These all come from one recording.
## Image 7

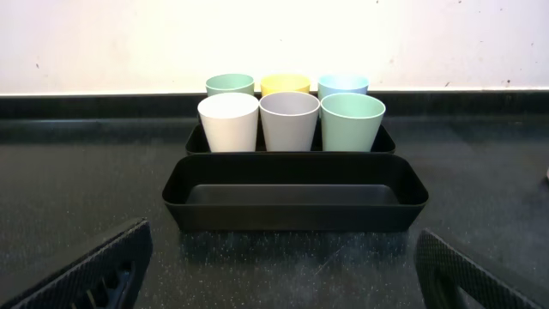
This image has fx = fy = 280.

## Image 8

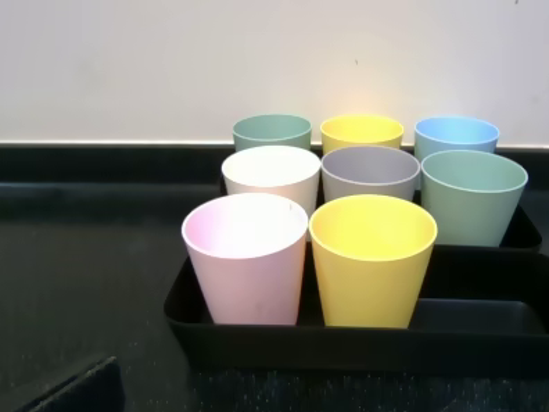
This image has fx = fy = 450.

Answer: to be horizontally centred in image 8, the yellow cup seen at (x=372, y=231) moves left.
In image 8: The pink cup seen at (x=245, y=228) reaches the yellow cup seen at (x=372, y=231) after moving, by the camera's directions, 8.6 centimeters to the right, 0.2 centimeters down and 0.3 centimeters forward.
